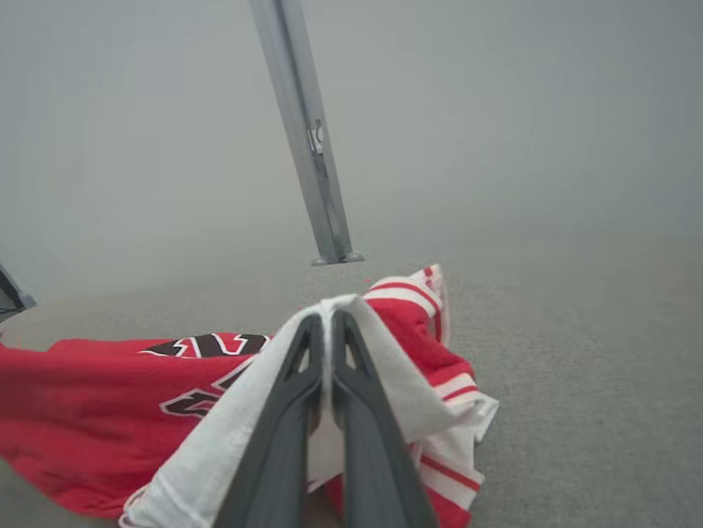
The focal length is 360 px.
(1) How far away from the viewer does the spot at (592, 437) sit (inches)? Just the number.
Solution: 7.7
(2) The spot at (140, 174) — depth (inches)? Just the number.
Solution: 29.8
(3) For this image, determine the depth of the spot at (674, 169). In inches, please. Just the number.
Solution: 23.3
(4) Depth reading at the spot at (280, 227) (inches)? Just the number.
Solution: 30.1
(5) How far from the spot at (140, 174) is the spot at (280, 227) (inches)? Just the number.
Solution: 12.8
